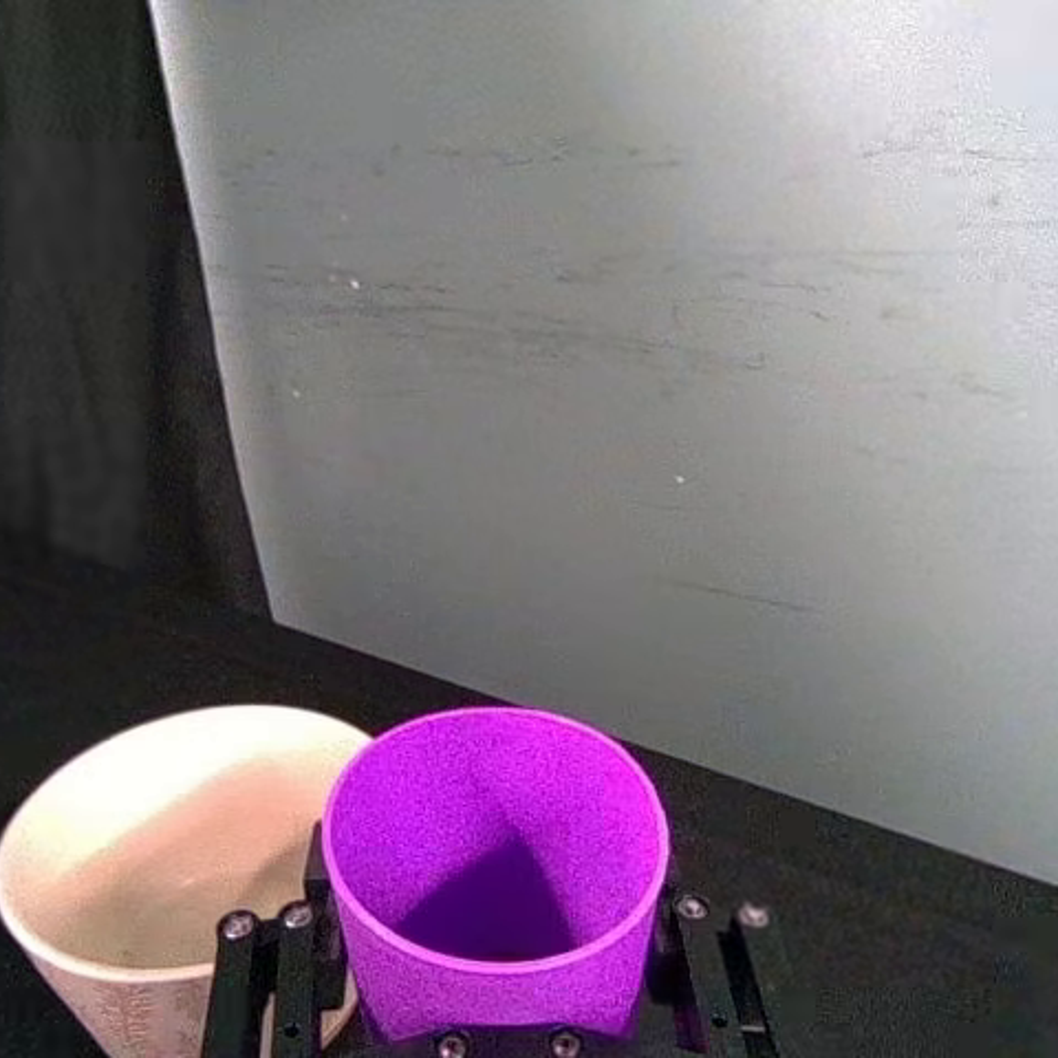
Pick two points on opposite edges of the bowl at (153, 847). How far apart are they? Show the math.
Actual span ≈ 12.3 cm
Edge pixels: (64, 1001), (253, 707)
Span in the image = √((253 − 64)² + (1001 − 707)²) = 350 px
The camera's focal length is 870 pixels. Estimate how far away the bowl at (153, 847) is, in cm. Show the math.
Depth = focal length × actual span / span in the image = 870 × 12.3 / 350 = 30.6 cm
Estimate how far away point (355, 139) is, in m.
0.765
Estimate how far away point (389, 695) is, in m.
0.491
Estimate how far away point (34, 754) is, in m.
0.455
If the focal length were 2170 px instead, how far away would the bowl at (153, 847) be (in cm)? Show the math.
Depth = focal length × actual span / span in the image = 2170 × 12.3 / 350 = 76.3 cm
